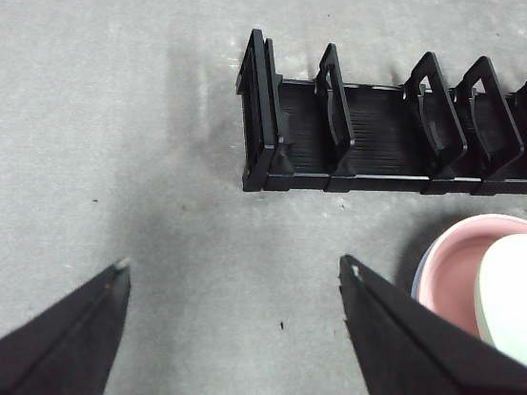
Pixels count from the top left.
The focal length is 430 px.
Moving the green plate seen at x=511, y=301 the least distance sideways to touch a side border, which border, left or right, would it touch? right
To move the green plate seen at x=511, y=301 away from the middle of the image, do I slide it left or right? right
